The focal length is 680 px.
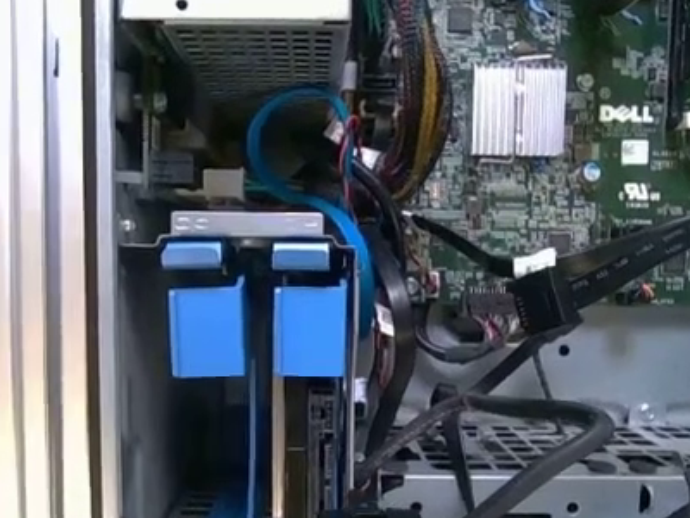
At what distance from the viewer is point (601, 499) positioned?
0.846 ft

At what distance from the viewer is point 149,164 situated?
8.18 inches

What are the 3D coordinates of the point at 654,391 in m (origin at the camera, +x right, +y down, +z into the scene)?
(0.160, 0.068, 0.353)

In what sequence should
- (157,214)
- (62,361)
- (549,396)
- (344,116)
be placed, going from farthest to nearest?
(62,361) > (549,396) > (344,116) > (157,214)

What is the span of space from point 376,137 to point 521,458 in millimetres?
151

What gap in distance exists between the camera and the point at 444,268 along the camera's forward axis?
13.20 inches

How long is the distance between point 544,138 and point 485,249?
0.06m

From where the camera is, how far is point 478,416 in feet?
1.07

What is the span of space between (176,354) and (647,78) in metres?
0.27

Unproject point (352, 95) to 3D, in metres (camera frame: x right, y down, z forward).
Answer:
(0.003, -0.076, 0.332)

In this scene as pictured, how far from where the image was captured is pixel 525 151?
330 millimetres

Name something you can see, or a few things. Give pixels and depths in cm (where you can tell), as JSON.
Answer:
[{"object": "blue looped cable", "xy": [257, 138]}, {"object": "flat plug", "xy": [545, 296], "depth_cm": 15.6}, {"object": "disk", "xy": [316, 446], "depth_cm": 20.2}]

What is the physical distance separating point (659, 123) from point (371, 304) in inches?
7.44

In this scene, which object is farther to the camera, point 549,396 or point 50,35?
point 50,35

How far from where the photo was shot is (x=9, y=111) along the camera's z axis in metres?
0.35

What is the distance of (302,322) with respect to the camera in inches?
7.72

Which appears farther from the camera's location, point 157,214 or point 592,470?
point 592,470

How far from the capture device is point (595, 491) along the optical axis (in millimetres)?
258
